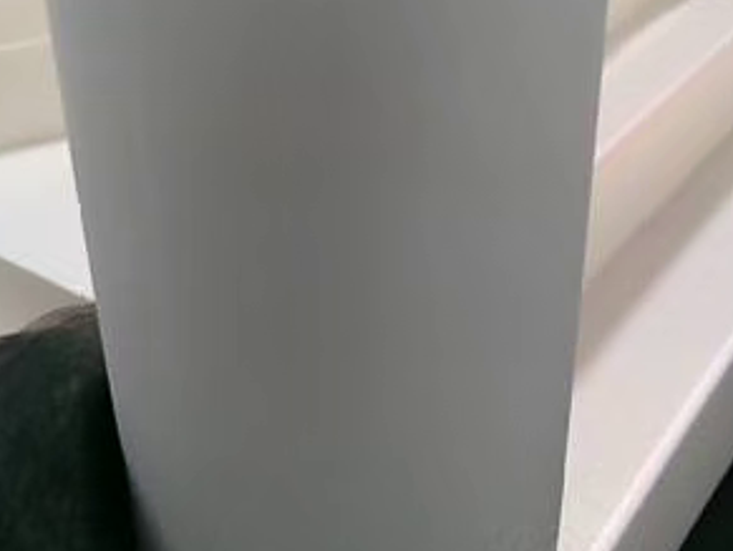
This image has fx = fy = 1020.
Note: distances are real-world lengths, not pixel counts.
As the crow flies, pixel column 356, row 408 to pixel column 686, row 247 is 201 millimetres.
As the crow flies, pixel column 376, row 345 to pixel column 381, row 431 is 6 millimetres.
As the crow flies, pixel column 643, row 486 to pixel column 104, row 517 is 102 millimetres.
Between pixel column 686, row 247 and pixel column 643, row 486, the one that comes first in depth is pixel column 643, row 486.
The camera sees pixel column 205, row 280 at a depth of 64 millimetres.
